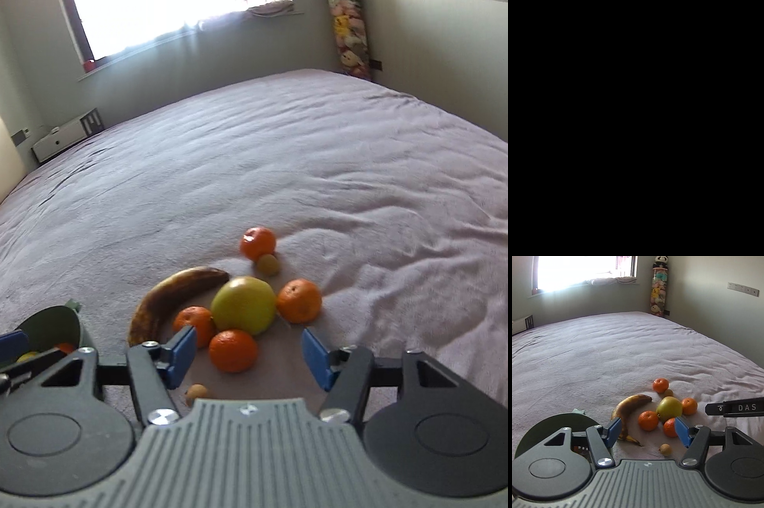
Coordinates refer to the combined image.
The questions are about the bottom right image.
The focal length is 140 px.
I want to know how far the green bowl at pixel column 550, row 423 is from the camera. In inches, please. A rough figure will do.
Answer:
10 inches
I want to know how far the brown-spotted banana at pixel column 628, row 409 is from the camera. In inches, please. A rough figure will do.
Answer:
14 inches
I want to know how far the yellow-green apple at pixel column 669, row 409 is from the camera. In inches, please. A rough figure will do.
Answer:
13 inches
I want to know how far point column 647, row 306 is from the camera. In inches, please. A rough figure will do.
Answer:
94 inches
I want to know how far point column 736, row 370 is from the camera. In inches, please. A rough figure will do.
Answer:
22 inches
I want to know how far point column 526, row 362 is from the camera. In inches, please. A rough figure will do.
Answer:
23 inches
